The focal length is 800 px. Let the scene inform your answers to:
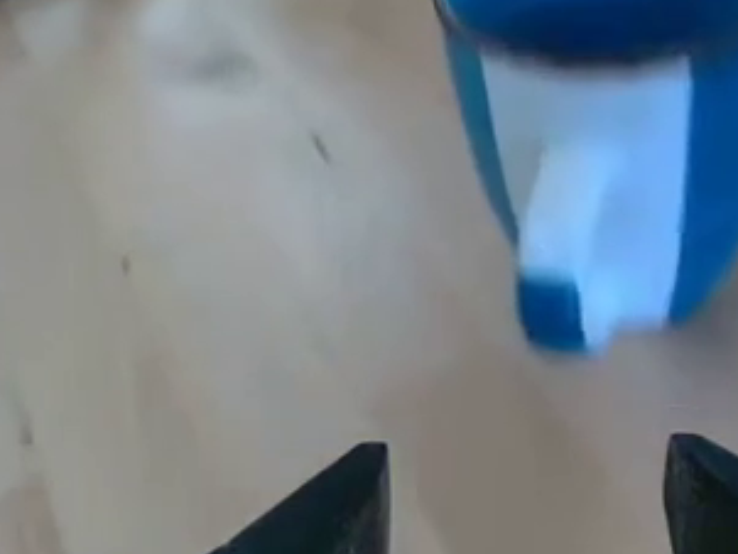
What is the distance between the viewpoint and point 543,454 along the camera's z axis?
0.704 ft

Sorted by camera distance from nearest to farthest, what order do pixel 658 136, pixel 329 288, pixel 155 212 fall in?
pixel 658 136
pixel 329 288
pixel 155 212

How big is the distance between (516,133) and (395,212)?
0.394 ft

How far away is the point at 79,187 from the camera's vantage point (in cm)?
35.9

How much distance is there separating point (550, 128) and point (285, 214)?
0.155 m

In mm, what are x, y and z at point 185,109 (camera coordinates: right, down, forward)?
(-81, -75, 377)

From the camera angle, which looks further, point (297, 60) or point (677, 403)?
point (297, 60)

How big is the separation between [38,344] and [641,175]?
0.733ft

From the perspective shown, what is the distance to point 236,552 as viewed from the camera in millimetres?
72

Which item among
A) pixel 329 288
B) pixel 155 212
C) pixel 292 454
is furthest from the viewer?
pixel 155 212

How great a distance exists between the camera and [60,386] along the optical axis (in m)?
0.283

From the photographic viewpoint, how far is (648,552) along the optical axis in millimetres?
189

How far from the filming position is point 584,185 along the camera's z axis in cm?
17.1

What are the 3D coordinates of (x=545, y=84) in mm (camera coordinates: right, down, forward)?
(37, -40, 167)

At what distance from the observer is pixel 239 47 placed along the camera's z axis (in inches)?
15.77

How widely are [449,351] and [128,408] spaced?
0.107 metres

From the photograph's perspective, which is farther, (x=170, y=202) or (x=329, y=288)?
(x=170, y=202)

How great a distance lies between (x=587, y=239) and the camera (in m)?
0.171

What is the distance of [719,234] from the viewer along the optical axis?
0.617ft

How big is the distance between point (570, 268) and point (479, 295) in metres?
0.091

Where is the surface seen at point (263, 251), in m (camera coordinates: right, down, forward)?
(-0.038, -0.009, 0.301)

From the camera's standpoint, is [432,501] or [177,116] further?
[177,116]

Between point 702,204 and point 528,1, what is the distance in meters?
0.072
